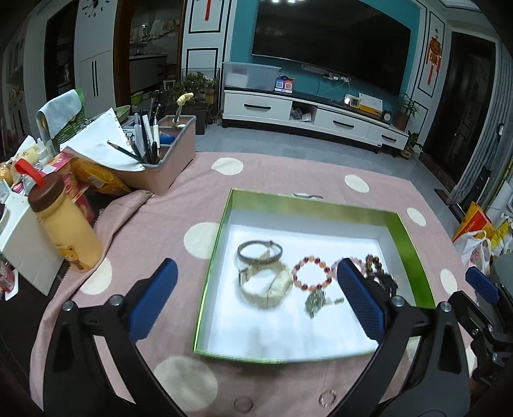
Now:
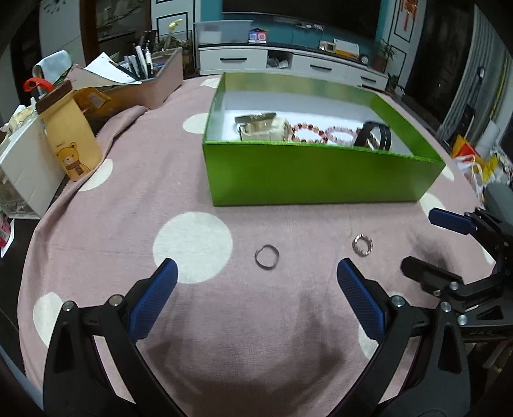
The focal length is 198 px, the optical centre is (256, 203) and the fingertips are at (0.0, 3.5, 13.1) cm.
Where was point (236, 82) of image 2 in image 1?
[244, 201]
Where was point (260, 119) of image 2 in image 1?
[262, 263]
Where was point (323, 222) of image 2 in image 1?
[299, 380]
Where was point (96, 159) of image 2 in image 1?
[96, 256]
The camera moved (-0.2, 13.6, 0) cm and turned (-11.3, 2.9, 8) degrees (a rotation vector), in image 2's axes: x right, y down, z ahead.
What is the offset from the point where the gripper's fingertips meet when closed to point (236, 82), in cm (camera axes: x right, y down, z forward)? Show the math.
Match in image 1: (244, 201)
Lens distortion: too large to triangulate
Depth by eye ≈ 26.7 cm
Right of the camera ≈ -3.2 cm
Down from the camera ≈ -18.9 cm
From the fingertips = (right, down, depth) - fingertips = (-3.2, -18.9, 26.7) - (0.0, 3.5, 13.1) = (-3.2, -22.4, 13.6) cm
Would closing now pinch that exact spot? no
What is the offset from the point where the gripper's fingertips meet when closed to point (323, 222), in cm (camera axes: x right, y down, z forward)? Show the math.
Match in image 1: (299, 380)
Lens distortion: too large to triangulate
Depth by eye ≈ 18.5 cm
Right of the camera ≈ 6.6 cm
Down from the camera ≈ 1.9 cm
From the fingertips = (right, down, depth) - fingertips = (6.6, 1.9, 18.5) - (0.0, 3.5, 13.1) = (6.6, -1.6, 5.4) cm
Would closing now pinch that exact spot? no
